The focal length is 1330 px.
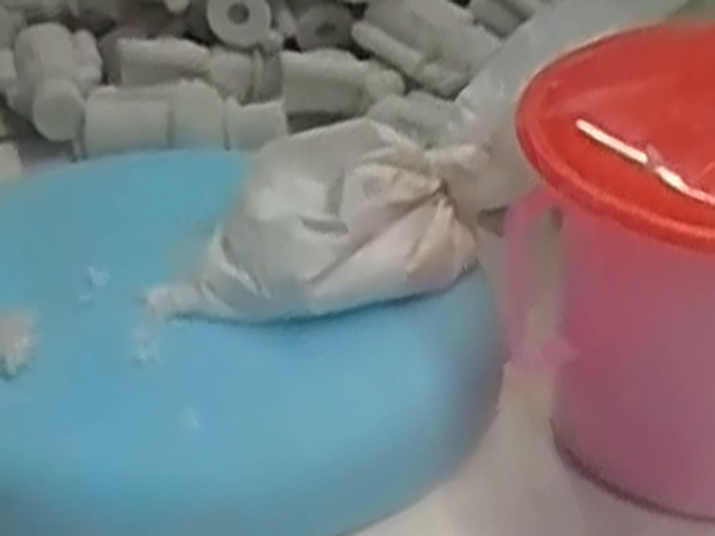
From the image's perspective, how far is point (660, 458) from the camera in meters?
0.35

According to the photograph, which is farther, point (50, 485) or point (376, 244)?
point (376, 244)

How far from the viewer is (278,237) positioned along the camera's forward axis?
1.234 feet

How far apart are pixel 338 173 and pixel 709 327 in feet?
0.39

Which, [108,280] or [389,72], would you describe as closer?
[108,280]

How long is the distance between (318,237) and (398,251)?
26 mm

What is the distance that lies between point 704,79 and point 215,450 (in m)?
0.16

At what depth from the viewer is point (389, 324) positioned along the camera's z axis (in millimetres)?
376

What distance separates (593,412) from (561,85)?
0.09 meters

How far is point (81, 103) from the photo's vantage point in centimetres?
49.7

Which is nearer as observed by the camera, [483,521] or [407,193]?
[483,521]

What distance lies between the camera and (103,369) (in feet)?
1.19

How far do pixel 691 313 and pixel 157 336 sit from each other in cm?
14.7

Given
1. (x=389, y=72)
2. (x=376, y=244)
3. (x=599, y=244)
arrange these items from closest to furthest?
(x=599, y=244) → (x=376, y=244) → (x=389, y=72)

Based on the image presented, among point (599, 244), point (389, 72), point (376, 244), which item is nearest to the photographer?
point (599, 244)

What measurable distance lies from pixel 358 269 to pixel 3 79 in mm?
220

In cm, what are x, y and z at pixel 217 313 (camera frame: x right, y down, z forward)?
(-3.8, 1.3, 36.6)

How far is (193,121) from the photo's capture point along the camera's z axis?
1.655 ft

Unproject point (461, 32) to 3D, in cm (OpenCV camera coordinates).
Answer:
(4.0, -9.0, 51.2)

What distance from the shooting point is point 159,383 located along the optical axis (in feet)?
1.17

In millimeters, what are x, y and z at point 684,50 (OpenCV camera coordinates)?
(88, -58, 354)

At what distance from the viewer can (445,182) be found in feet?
1.32

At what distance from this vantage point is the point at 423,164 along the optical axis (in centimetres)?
39.5
